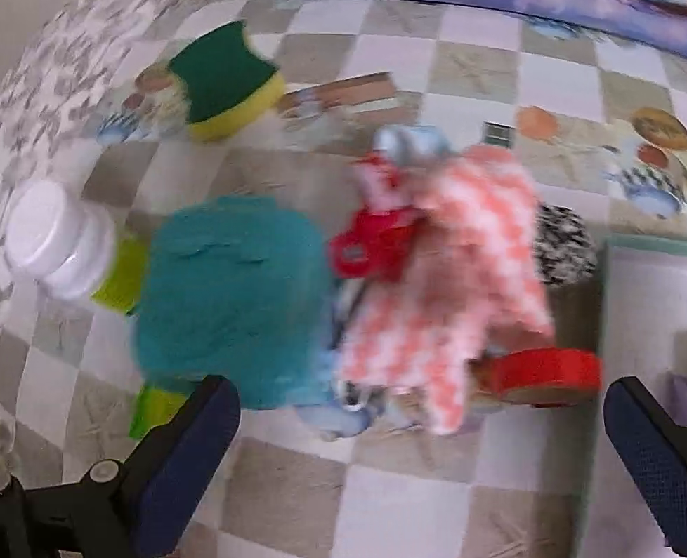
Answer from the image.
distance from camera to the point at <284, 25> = 34 centimeters
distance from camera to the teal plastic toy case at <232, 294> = 16 centimeters
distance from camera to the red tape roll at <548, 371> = 16 centimeters
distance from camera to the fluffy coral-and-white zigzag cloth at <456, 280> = 17 centimeters
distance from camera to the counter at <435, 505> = 20 centimeters
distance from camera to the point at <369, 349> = 20 centimeters
